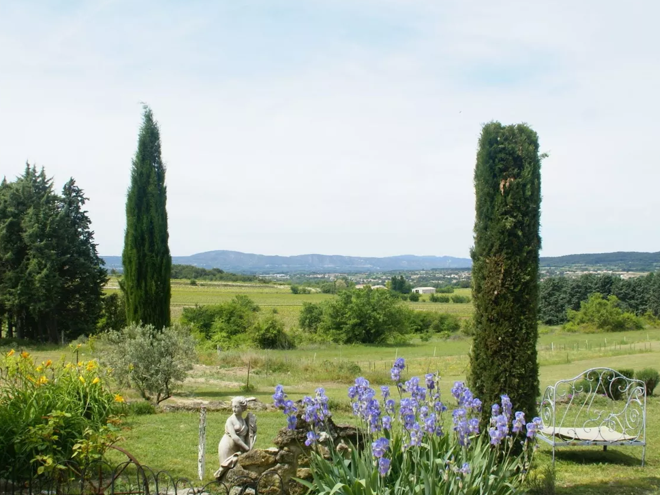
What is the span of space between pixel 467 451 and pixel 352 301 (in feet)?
135

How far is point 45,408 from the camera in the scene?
7.66 meters

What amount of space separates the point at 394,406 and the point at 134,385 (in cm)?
965

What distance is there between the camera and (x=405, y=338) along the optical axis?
158ft

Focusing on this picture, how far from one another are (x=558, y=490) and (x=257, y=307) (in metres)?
45.6

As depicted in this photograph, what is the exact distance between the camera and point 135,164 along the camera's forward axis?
2012cm

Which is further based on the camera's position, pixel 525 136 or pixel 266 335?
pixel 266 335

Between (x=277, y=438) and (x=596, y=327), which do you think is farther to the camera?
(x=596, y=327)

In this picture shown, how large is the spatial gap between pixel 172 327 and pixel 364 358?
20.2 m

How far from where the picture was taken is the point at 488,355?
797cm

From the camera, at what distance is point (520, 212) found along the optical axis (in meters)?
7.91

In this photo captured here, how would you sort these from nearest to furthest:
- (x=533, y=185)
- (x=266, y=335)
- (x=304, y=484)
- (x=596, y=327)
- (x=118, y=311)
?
(x=304, y=484), (x=533, y=185), (x=118, y=311), (x=266, y=335), (x=596, y=327)

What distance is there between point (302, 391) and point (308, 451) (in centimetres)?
1239

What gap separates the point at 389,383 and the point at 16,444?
1622cm

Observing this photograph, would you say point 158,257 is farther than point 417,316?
No

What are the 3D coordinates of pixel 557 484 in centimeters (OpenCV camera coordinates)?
(264, 275, 769)

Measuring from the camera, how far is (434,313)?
62131mm

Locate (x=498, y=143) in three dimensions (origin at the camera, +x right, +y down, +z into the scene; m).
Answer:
(2.07, -1.28, 8.09)

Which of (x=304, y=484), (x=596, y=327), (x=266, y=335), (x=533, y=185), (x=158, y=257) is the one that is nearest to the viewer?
(x=304, y=484)

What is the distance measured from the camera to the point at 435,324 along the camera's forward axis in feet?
191

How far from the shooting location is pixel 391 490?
18.5ft

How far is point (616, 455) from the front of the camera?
9.33 meters

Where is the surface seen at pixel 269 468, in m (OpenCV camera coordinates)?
(-0.57, 2.08, 6.07)
